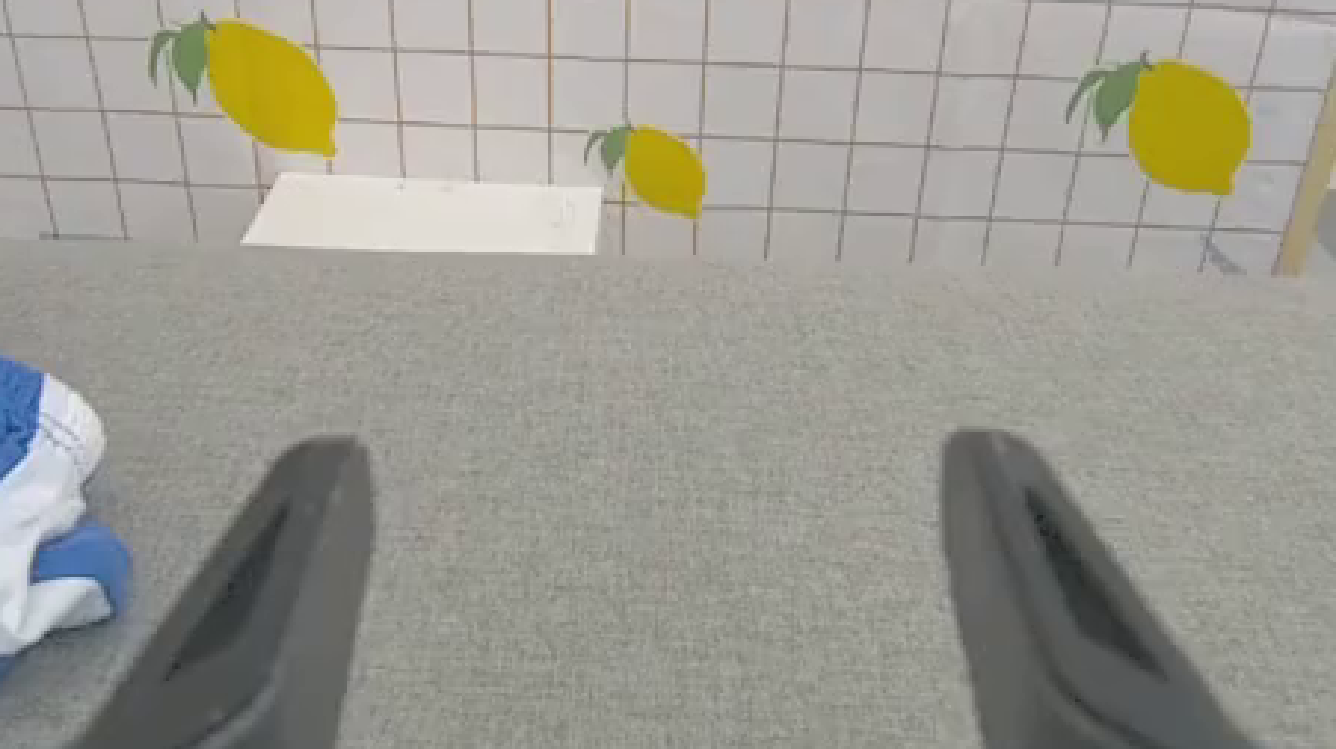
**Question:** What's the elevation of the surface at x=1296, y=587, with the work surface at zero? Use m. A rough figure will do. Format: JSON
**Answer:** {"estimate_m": 0.00}

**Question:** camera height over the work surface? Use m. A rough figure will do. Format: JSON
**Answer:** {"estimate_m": 0.21}

